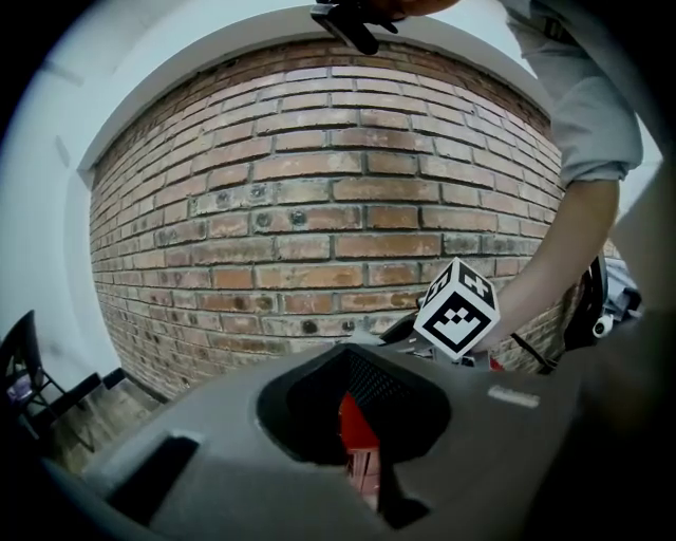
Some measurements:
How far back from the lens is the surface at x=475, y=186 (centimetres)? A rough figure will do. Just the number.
30

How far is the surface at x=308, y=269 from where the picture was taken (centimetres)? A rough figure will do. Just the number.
33

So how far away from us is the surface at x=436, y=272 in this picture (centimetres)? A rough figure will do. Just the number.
33

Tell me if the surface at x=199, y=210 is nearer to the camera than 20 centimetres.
no

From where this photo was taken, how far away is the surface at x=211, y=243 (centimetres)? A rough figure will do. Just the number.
32

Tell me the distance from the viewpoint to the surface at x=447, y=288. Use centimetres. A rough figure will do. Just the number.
13

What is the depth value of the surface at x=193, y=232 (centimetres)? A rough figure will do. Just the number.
31

